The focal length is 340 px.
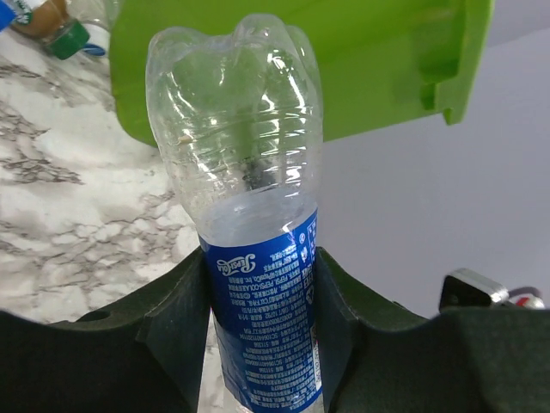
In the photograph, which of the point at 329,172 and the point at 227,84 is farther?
the point at 329,172

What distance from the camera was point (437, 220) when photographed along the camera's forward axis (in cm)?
73.5

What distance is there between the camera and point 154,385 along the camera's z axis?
7.4 centimetres

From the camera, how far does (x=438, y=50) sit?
30.1cm

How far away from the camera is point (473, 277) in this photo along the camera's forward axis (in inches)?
10.98

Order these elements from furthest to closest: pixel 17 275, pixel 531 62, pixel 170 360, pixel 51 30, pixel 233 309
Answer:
1. pixel 531 62
2. pixel 51 30
3. pixel 17 275
4. pixel 233 309
5. pixel 170 360

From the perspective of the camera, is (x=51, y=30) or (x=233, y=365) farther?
(x=51, y=30)

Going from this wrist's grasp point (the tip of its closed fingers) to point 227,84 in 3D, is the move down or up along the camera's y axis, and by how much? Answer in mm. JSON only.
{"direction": "up", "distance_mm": 65}

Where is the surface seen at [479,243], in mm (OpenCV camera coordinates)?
(420, 69, 694)

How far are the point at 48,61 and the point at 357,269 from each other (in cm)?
67.8

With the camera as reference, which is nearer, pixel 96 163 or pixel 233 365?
pixel 233 365

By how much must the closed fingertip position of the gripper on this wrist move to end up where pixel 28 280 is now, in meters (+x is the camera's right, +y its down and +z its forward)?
(-0.197, 0.039, 0.123)

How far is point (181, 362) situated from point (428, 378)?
0.241ft

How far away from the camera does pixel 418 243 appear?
74.3cm

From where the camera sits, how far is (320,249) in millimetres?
136

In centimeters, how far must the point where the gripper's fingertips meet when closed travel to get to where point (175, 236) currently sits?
32.6

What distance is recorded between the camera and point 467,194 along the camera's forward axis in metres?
0.720

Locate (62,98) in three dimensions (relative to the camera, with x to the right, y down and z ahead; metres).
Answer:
(-0.217, -0.113, 0.335)

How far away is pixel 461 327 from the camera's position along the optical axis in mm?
35

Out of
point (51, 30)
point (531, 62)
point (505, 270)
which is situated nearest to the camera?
point (51, 30)

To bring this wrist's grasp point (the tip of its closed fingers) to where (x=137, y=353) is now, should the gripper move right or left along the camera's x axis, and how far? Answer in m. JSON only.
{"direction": "left", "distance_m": 0.021}

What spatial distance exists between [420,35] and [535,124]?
585 mm

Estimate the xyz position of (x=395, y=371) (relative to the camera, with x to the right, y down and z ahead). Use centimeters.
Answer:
(1.9, 2.5, 5.3)

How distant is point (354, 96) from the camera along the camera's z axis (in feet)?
1.240

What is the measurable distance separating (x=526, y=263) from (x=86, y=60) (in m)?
0.805

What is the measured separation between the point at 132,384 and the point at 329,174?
0.822m

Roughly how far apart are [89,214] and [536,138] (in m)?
0.819
